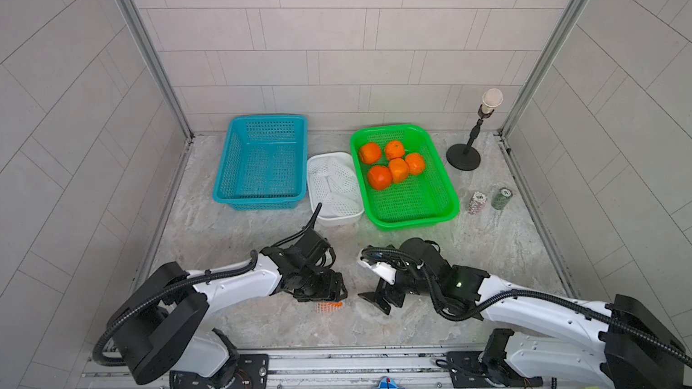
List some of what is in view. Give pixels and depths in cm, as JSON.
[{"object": "netted orange front corner", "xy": [415, 163], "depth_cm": 105.7}, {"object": "white plastic tub", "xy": [333, 177], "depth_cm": 100.4}, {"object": "black stand with bulb", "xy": [465, 157], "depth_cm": 114.0}, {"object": "teal plastic basket", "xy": [263, 165], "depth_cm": 112.5}, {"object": "green plastic basket", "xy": [404, 182], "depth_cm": 107.6}, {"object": "aluminium front rail", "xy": [290, 374], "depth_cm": 74.7}]
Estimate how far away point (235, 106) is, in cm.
116.9
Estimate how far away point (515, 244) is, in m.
0.945
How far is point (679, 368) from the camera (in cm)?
42.6
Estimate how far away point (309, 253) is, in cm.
68.5
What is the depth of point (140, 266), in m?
0.941
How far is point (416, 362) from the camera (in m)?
0.765
